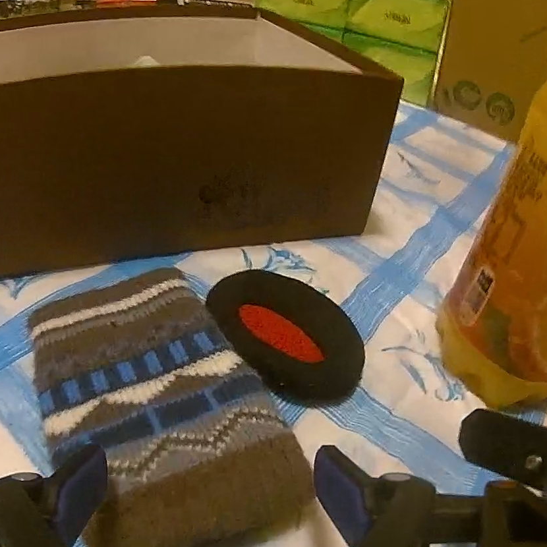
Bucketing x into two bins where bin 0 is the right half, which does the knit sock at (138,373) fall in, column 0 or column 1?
column 1

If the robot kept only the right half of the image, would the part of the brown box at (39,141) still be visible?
no

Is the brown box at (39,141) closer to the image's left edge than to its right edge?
yes

